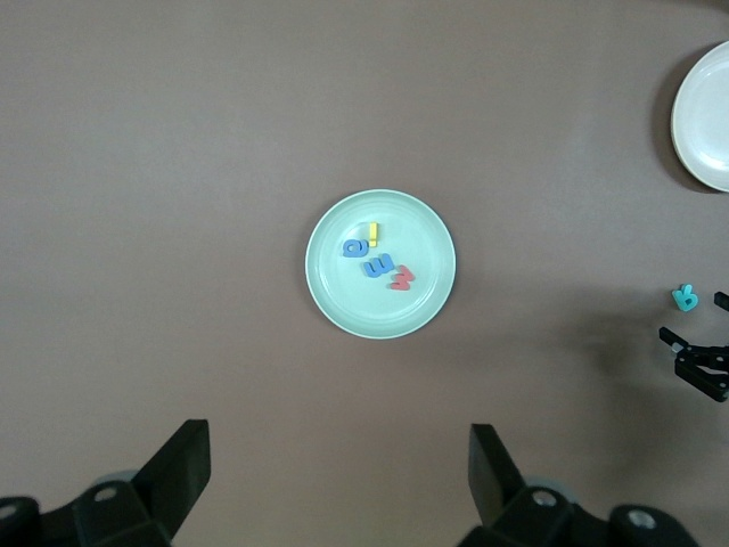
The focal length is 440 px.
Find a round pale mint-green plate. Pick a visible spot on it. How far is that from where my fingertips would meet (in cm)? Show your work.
Where the fingertips would meet: at (340, 445), depth ≈ 16.4 cm
Round pale mint-green plate: at (358, 302), depth ≈ 61.3 cm
Ahead = object depth − fingertip depth = 61.3 − 16.4 = 44.9 cm
Right of the fingertips ≈ -0.3 cm
Down from the fingertips ≈ -2.9 cm
Total distance = √(ahead² + right² + down²) = √(44.9² + (-0.3)² + (-2.9)²) = 45.0 cm
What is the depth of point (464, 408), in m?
0.644
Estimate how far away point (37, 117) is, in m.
0.575
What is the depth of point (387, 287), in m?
0.610
